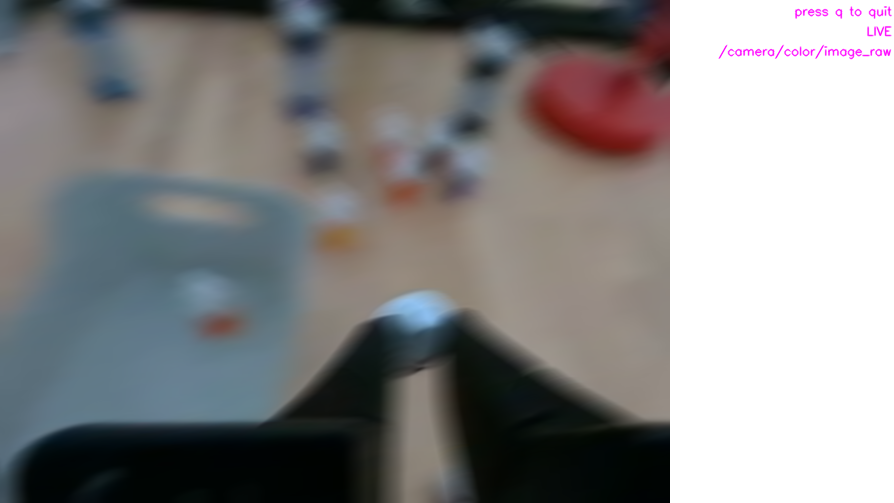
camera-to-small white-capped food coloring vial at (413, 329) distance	3.7 inches
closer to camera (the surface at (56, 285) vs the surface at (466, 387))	the surface at (466, 387)
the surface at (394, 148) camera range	14.2 inches
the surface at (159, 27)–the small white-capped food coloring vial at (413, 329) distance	20.9 inches
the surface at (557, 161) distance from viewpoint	15.9 inches
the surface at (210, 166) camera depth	14.6 inches
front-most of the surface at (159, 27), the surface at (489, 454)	the surface at (489, 454)
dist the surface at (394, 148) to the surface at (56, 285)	9.7 inches
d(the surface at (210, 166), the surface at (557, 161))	12.2 inches
